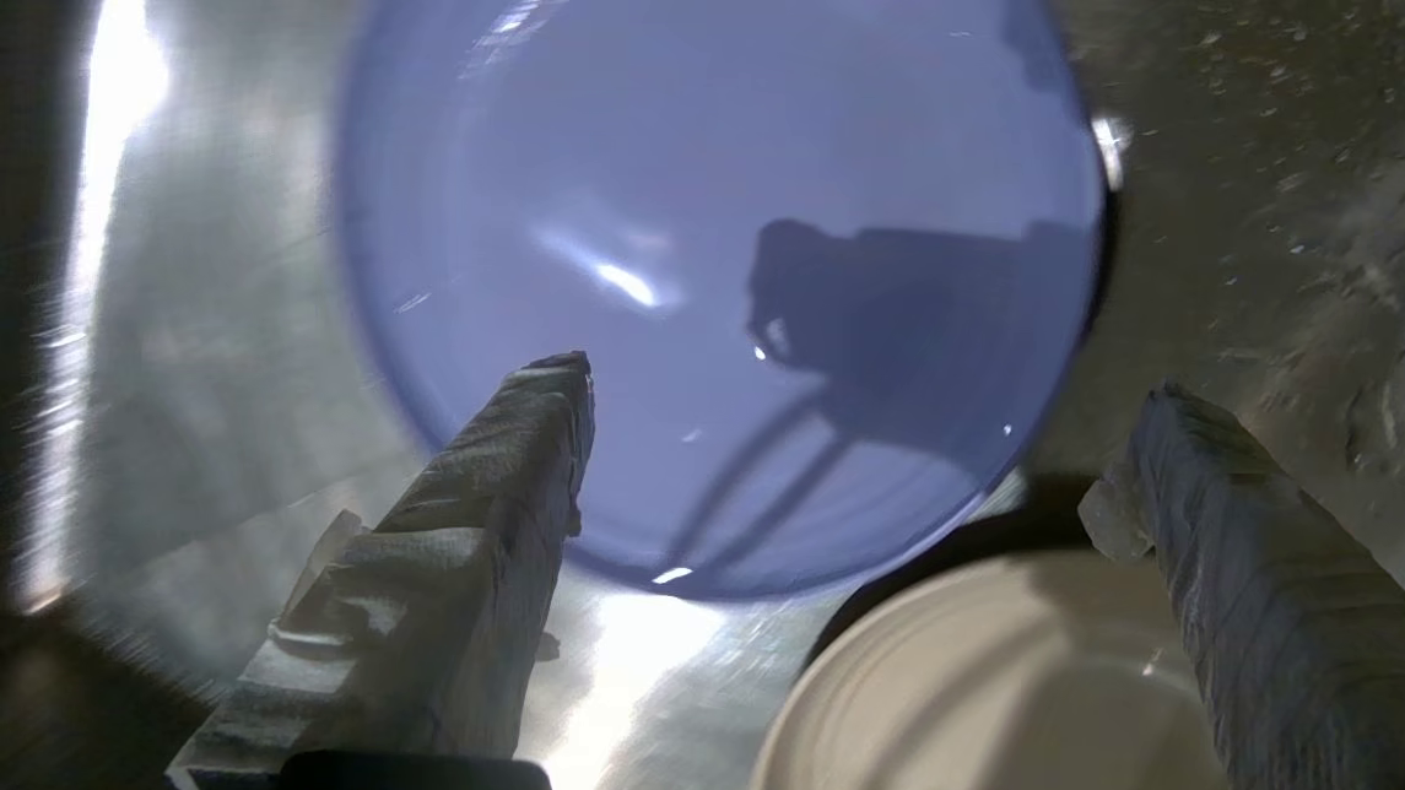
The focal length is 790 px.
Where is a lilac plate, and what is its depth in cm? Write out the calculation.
Pixel: (755, 198)
Endpoints: (356, 299), (1090, 299)
Span in the image = 1090 - 356 = 734 px
Real span ≈ 19.5 cm
Depth = focal length · real span / span in the image = 790 · 19.5 / 734 = 21.0 cm
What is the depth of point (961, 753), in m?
0.245
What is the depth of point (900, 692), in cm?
24.0
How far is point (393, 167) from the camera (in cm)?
20.8
